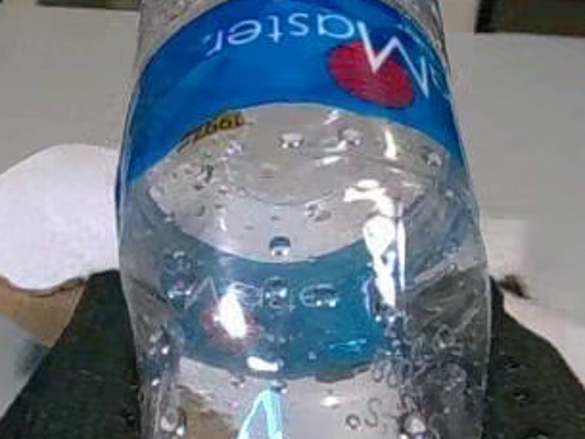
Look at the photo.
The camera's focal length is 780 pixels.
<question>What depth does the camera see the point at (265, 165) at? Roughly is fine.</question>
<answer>~0.08 meters.</answer>
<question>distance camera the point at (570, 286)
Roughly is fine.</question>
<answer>~0.28 meters.</answer>
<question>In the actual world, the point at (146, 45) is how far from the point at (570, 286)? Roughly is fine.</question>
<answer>~0.22 meters.</answer>
